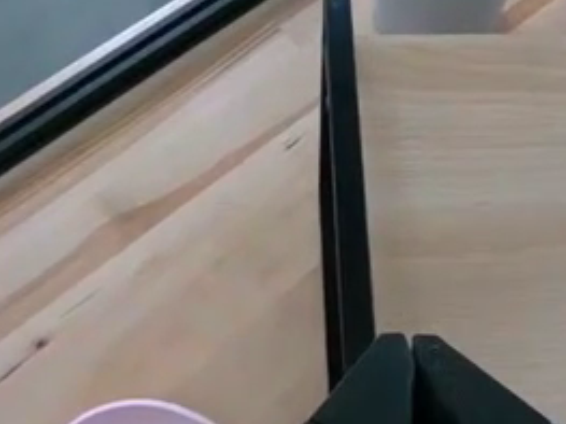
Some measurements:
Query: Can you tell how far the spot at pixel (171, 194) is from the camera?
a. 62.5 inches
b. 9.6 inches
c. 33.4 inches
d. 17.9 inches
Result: d.
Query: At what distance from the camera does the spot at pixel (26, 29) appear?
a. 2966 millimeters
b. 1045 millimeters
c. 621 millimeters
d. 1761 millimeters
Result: d.
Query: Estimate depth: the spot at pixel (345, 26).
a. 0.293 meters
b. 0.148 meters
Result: a.
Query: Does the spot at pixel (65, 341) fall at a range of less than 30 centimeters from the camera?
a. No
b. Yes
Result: a.
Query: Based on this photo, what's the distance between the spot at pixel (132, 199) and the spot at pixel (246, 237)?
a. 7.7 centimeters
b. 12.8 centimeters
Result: a.
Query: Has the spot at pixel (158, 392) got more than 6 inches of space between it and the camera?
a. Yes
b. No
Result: a.
